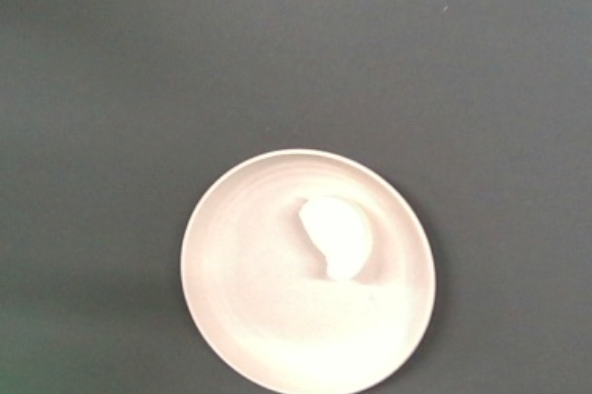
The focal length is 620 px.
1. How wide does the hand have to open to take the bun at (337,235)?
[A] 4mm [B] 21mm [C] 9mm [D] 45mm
D
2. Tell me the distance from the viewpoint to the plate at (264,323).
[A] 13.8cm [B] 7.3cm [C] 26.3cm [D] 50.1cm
D
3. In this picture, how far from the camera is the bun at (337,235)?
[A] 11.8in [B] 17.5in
B
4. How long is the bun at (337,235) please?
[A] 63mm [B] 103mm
A
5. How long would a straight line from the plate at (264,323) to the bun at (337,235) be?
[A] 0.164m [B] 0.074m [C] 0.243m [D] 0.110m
D
